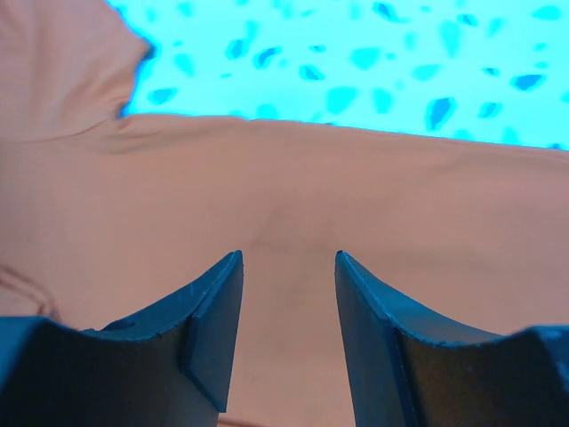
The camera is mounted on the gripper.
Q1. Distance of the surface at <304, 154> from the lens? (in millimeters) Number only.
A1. 245

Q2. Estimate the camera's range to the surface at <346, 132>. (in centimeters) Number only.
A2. 24.1

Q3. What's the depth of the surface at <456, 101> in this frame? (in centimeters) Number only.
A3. 23.2

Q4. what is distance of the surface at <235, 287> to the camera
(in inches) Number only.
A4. 5.0

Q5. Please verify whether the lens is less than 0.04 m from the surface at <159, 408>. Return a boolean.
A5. false

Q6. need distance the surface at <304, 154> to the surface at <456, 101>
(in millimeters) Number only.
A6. 107

